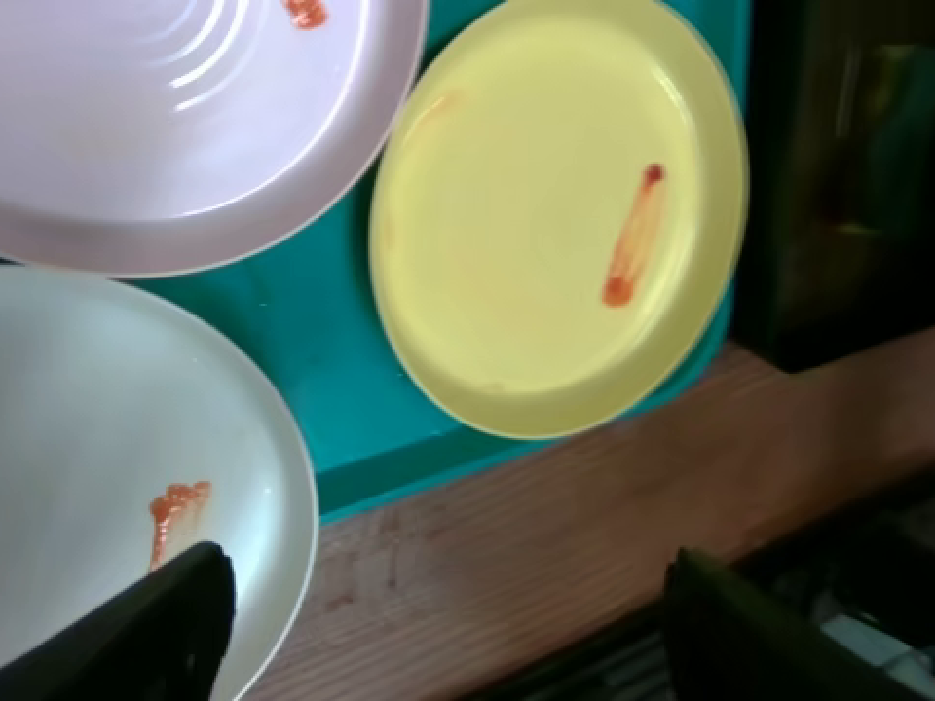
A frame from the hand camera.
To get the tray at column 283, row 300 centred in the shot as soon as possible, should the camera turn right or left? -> left
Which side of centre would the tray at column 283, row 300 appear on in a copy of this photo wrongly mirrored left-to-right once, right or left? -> right
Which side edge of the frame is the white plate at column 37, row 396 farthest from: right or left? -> right
